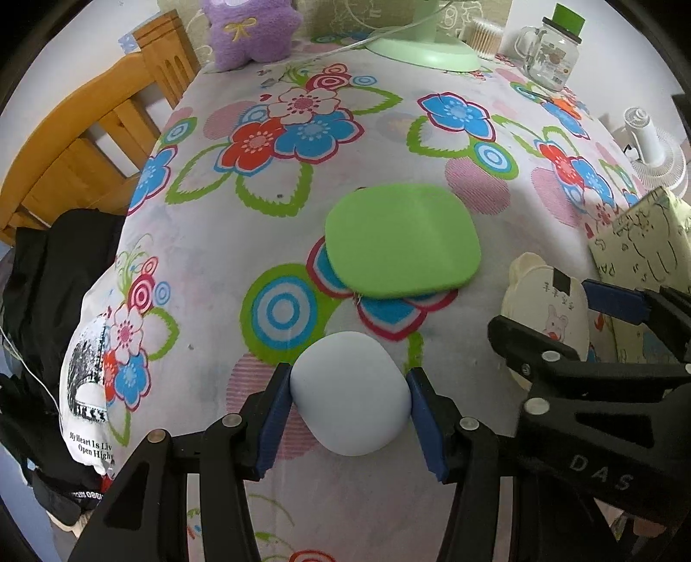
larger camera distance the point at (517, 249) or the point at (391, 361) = the point at (517, 249)
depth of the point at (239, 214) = 6in
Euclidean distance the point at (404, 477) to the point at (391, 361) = 3in
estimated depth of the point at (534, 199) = 6in
